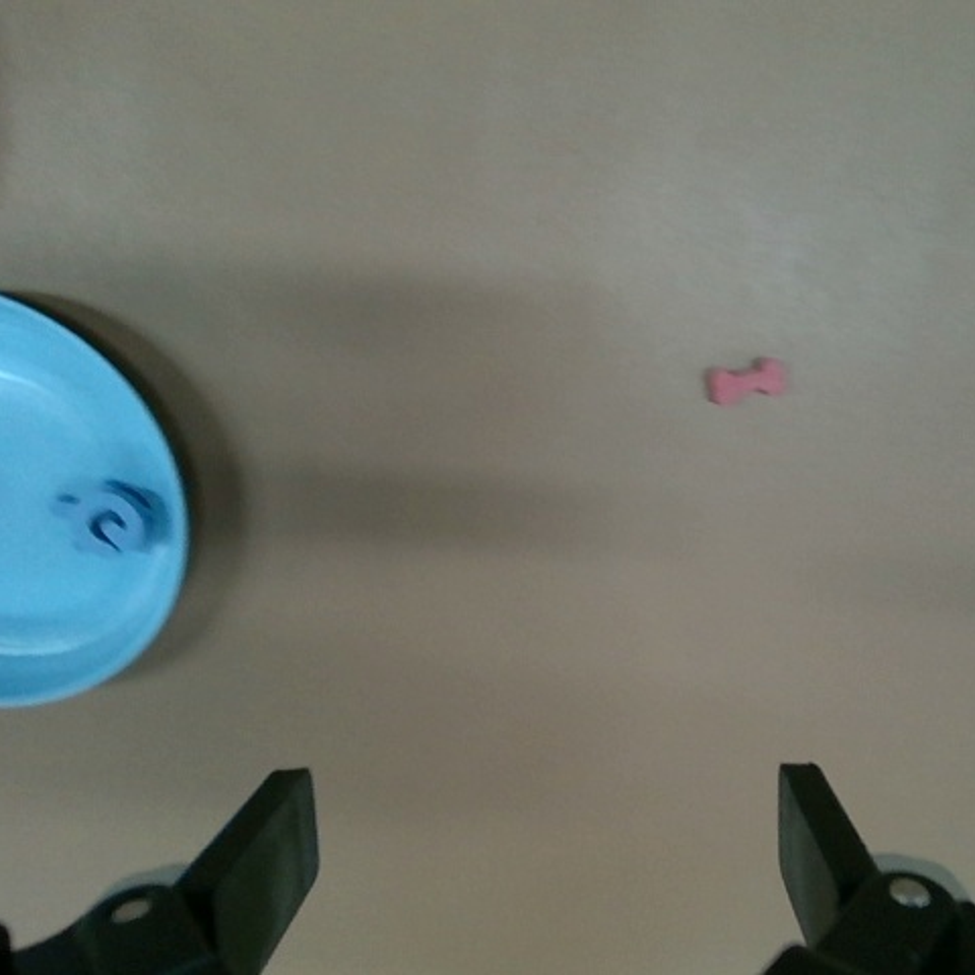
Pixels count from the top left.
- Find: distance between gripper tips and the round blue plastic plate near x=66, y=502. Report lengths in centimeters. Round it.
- 31 centimeters.
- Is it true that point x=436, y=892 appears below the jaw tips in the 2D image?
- Yes.
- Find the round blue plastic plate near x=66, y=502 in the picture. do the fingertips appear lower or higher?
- Lower.
